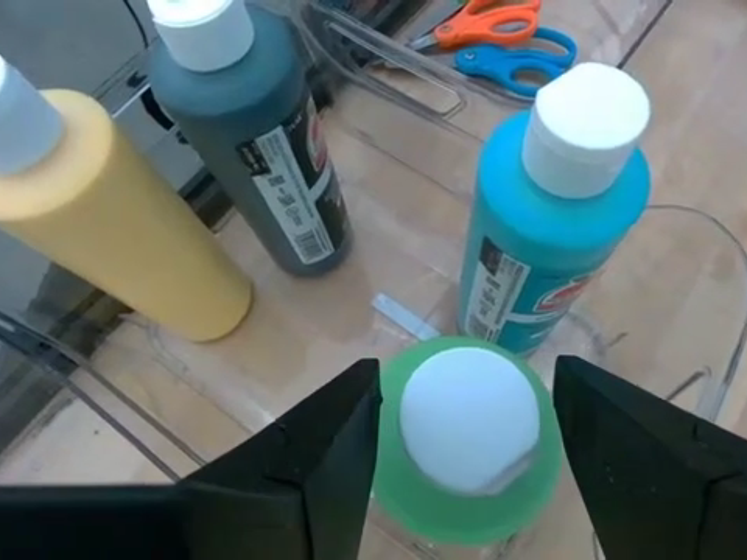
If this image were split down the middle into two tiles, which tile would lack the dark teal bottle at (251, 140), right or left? right
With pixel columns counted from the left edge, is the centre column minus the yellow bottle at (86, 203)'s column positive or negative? positive
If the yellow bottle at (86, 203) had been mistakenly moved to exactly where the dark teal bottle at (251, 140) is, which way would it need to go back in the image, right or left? left
